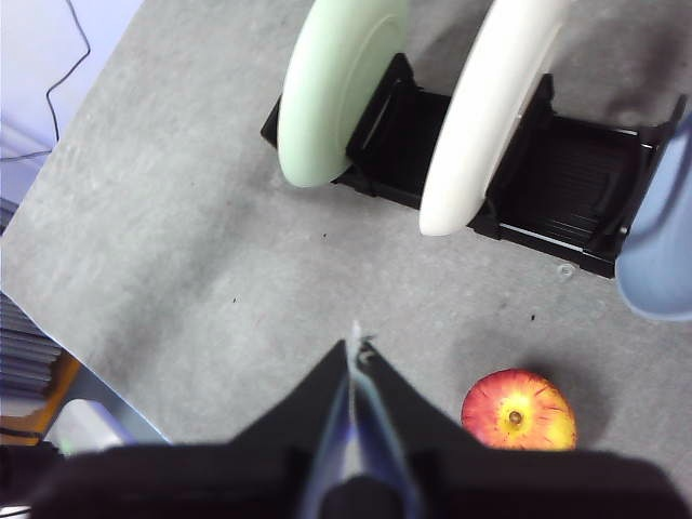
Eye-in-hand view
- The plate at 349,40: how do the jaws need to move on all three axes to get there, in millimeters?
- left 3 millimeters; up 91 millimeters; forward 265 millimeters
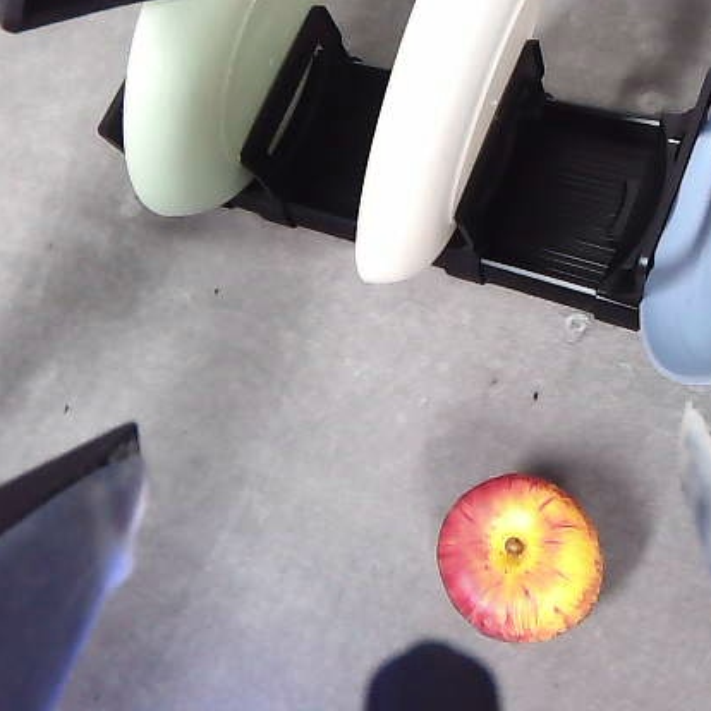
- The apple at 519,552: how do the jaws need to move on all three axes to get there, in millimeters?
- right 42 millimeters; down 147 millimeters; forward 151 millimeters
